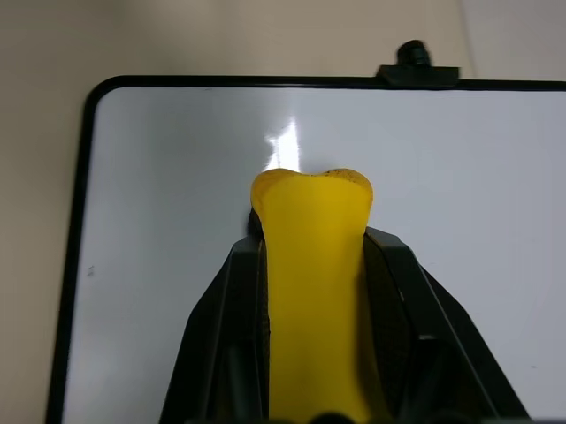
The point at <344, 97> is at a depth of 13.4 centimetres.
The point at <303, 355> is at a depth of 8.2 centimetres.
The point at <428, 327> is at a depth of 6.3 centimetres.
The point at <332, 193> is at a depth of 9.4 centimetres.
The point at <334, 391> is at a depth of 8.0 centimetres.
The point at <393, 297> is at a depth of 7.2 centimetres.
